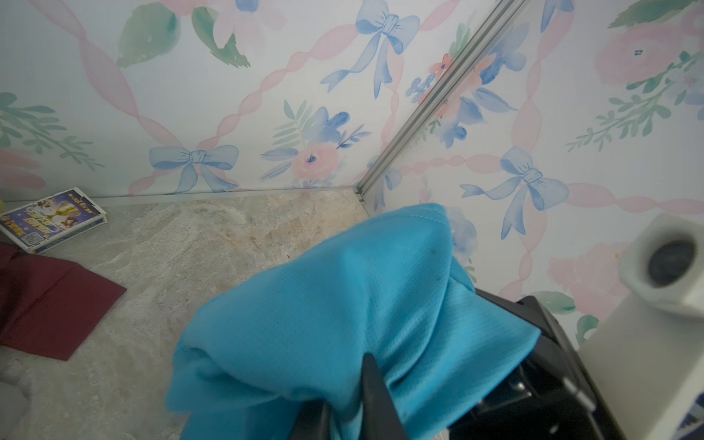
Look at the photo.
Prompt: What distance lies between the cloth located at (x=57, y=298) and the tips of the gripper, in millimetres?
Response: Around 423 mm to the cloth located at (x=57, y=298).

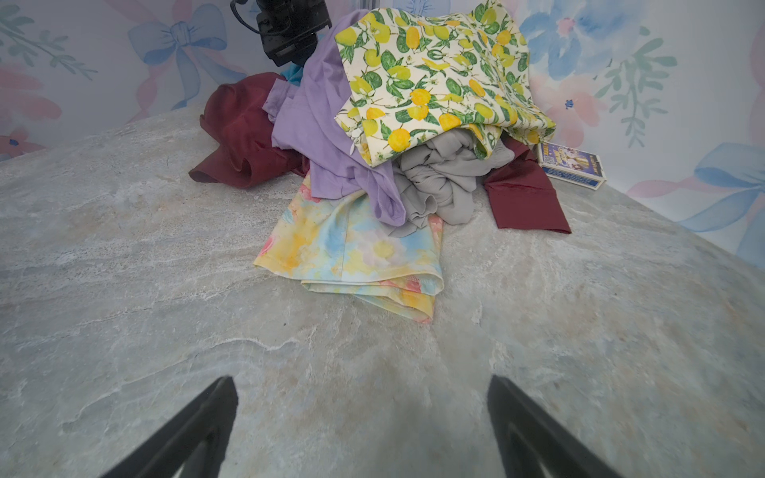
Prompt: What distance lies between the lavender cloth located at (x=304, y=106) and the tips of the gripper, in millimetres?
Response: Around 321 mm to the lavender cloth located at (x=304, y=106).

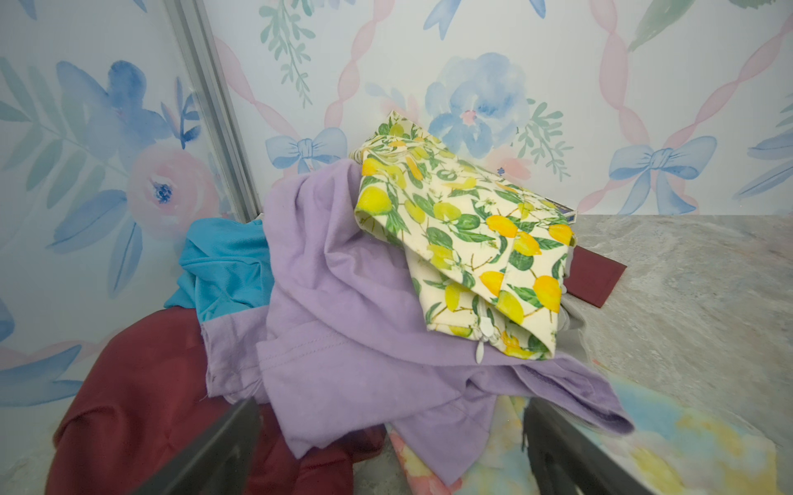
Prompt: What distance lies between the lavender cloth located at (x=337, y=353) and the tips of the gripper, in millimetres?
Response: Around 87 mm to the lavender cloth located at (x=337, y=353).

